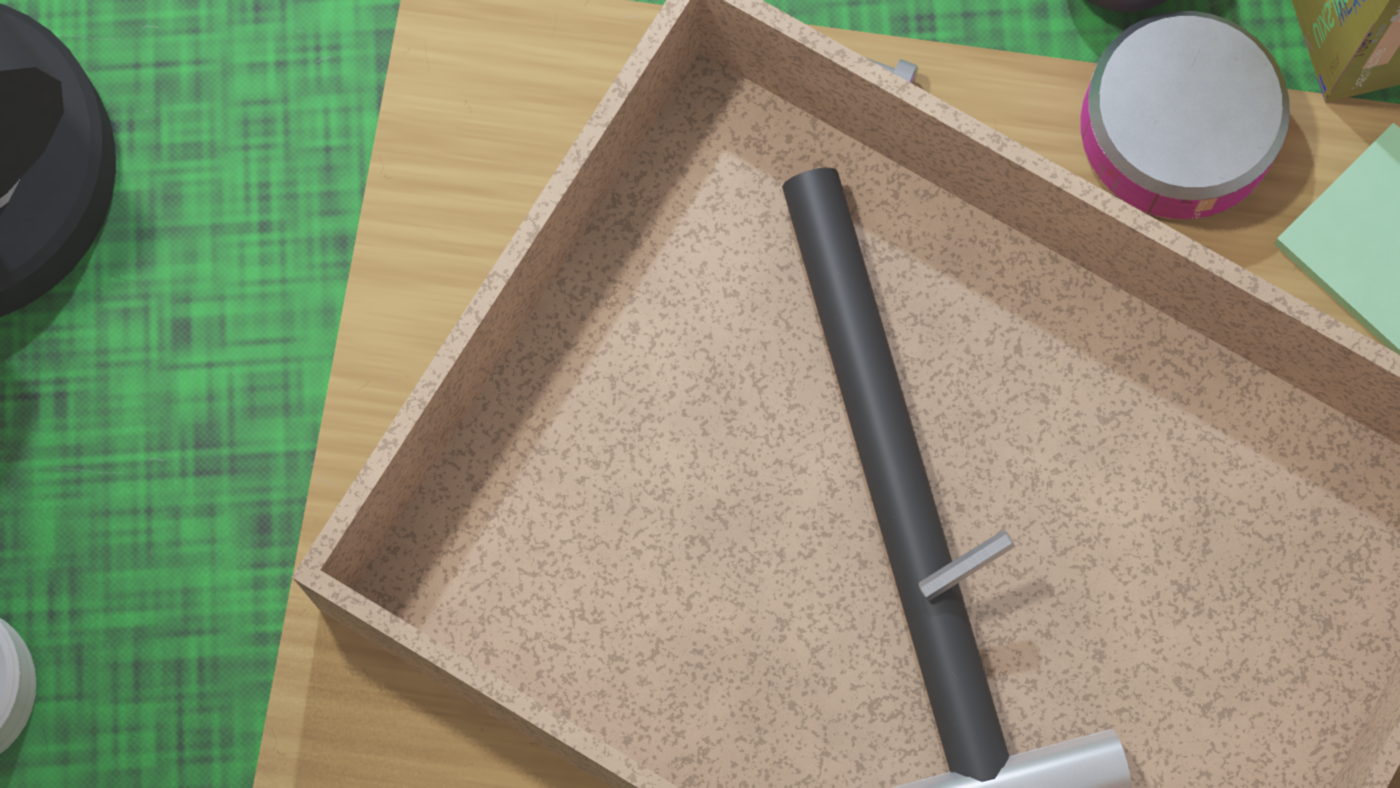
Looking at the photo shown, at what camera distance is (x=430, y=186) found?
1133 millimetres

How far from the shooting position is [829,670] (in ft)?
3.531

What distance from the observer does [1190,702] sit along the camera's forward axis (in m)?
1.072

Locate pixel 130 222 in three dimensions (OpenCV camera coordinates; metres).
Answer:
(-0.246, -0.074, 1.130)

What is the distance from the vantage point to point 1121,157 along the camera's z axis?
1.099 m

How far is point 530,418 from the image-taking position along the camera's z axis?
43.45 inches

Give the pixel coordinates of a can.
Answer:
[1184,115]

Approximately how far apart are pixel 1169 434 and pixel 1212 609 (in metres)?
0.076

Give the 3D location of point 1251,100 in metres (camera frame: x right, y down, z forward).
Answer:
(0.232, -0.124, 1.104)

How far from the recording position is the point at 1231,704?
1.072 m

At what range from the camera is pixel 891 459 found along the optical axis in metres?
1.072

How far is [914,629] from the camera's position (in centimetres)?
106.1

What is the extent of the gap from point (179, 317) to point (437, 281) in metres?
0.111

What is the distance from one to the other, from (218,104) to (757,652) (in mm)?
336

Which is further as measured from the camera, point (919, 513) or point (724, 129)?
point (724, 129)

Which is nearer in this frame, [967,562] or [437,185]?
[967,562]

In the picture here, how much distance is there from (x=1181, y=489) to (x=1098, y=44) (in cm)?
20.2
